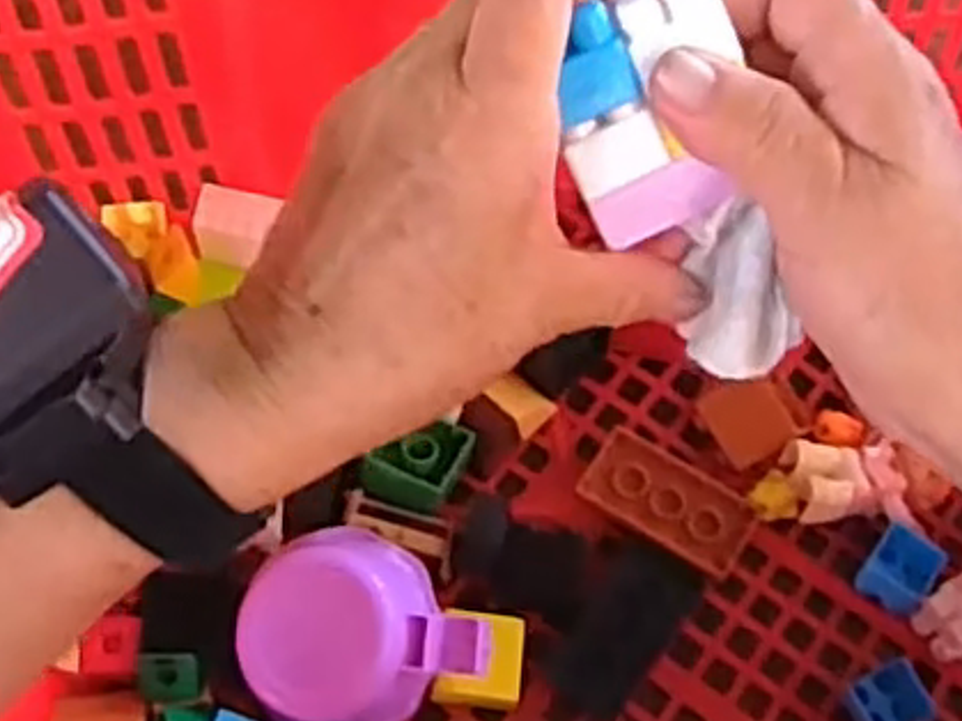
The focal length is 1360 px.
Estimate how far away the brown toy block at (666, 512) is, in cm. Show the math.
Edge pixels: (593, 458), (744, 546)
True size ≈ 6.5 cm
Size in the image = √((744 - 593)² + (546 - 458)²) = 175 px
Depth = focal length · true size / size in the image = 1360 · 6.5 / 175 = 50.5 cm
